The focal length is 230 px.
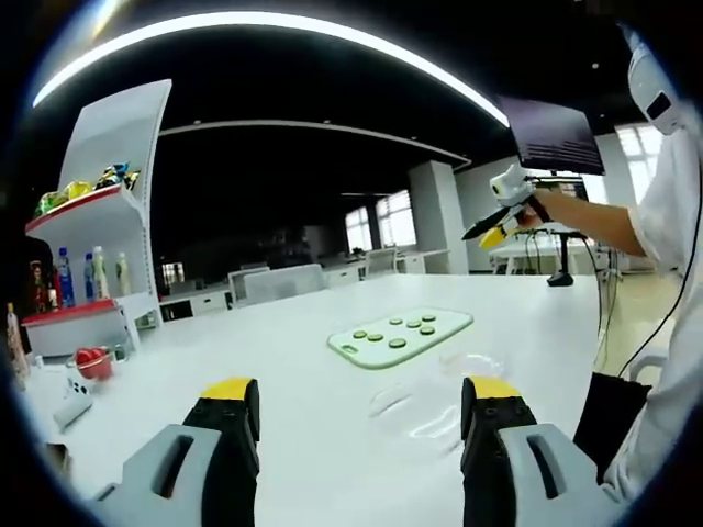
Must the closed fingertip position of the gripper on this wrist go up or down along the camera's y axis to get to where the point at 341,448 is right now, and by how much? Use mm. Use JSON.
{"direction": "down", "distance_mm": 121}

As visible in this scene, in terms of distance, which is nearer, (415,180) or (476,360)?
(476,360)

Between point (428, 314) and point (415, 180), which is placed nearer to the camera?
point (428, 314)

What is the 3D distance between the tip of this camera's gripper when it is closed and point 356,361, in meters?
0.253

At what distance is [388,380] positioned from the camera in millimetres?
293

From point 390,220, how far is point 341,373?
5474mm

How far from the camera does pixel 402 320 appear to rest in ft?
1.688

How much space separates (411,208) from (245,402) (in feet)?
17.170

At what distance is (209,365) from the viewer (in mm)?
375

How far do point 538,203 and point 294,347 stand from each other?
59.4cm

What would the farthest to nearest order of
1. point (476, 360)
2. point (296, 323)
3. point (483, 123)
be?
1. point (483, 123)
2. point (296, 323)
3. point (476, 360)

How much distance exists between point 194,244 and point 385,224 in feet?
13.784

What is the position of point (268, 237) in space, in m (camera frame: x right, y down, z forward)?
(-1.584, -0.530, 3.869)

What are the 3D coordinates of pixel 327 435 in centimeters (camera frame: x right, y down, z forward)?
(-3.1, 17.3, 19.3)

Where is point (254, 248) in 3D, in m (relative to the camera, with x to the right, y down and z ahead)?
(-1.790, -0.328, 3.712)

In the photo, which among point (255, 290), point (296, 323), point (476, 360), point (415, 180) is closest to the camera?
point (476, 360)

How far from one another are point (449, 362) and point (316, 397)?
0.195 metres

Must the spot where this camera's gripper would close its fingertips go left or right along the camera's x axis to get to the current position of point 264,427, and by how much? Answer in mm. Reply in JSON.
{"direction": "left", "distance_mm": 105}

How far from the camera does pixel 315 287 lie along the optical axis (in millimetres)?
1283

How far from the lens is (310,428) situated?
20.5 centimetres

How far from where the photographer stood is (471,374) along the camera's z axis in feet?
0.842

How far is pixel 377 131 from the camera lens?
302.9 centimetres

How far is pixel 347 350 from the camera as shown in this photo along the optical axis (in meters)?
0.404

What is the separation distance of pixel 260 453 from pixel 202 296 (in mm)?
2373

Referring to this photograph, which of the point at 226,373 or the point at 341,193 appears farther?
the point at 341,193

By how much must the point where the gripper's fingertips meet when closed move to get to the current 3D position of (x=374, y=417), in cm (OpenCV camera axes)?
(2.0, 11.3, 9.1)

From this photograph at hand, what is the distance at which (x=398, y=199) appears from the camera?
539.4 cm
